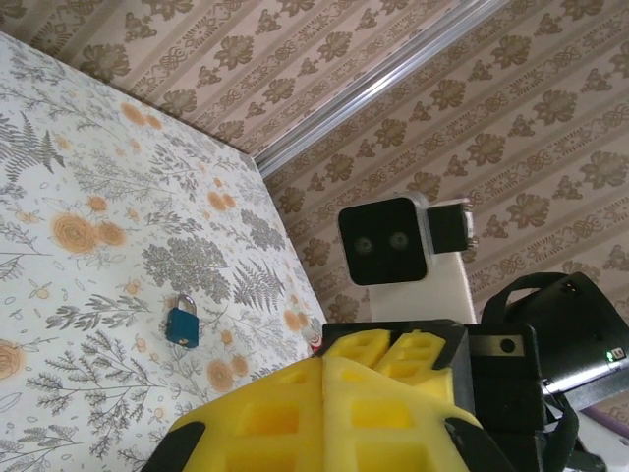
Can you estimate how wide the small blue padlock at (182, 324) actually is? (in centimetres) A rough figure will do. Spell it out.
three centimetres
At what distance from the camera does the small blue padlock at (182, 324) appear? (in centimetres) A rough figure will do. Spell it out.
forty-two centimetres
